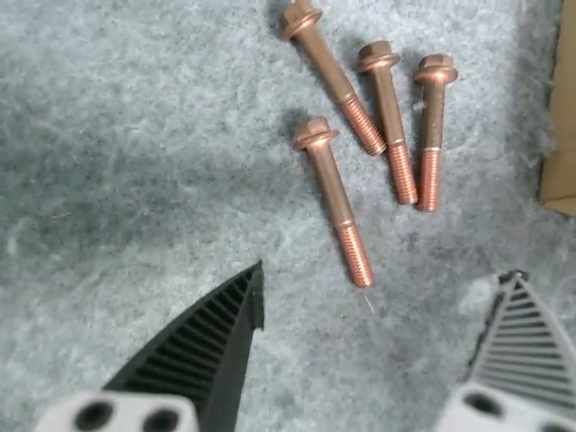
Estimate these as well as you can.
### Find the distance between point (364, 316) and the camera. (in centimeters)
18.0

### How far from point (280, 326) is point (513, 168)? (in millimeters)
151

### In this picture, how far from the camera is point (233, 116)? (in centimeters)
17.4

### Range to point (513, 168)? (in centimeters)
21.8

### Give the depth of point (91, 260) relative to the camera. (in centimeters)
14.8

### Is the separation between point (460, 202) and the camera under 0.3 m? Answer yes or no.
Yes

